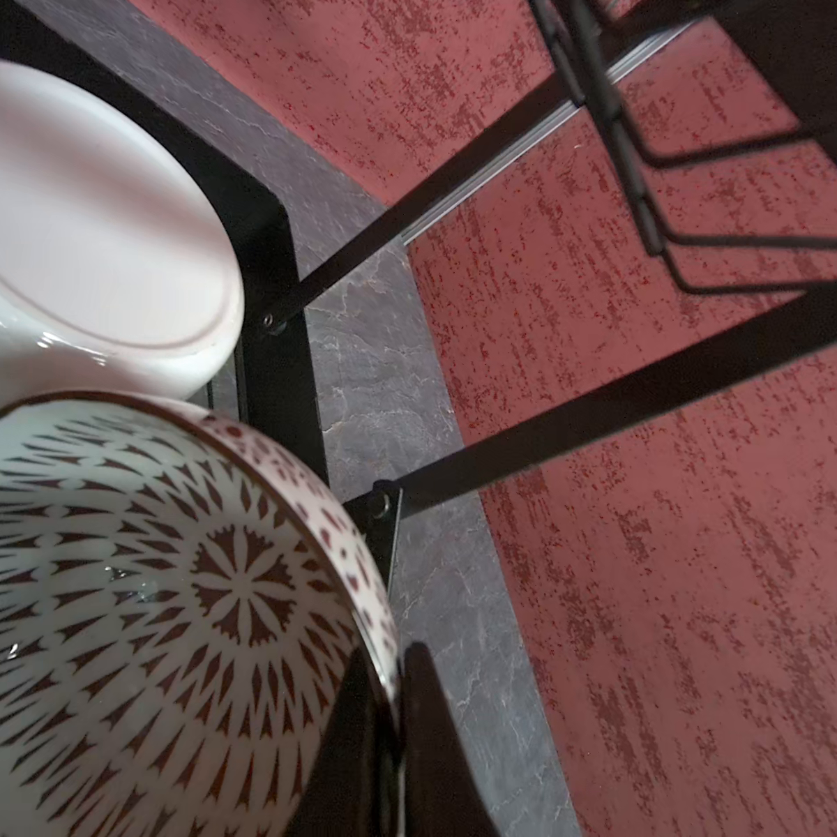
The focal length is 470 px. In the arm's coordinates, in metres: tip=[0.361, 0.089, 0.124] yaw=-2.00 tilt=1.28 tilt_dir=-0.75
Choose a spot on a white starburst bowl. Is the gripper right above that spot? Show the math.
White starburst bowl: pixel (149, 600)
Going straight down, the gripper lands at: (208, 711)
Gap right in the picture ≈ -0.021 m
Gap up in the picture ≈ 0.024 m
Picture right, in the arm's axes = (cos(yaw), sin(yaw)) = (cos(-2.00), sin(-2.00)) = (-0.416, -0.909)
Picture up, in the arm's axes = (-sin(yaw), cos(yaw)) = (0.909, -0.416)
Move = gap right × picture right + gap up × picture up = -0.021 × (-0.416, -0.909) + 0.024 × (0.909, -0.416) = (0.031, 0.009) m
New position = tip + move = (0.361, 0.089) + (0.031, 0.009) = (0.392, 0.098) m
Distance to move = √(0.031² + 0.009²) = 0.032 m
Lined up (within 0.02 m)? 0.032 ≥ 0.02, so no
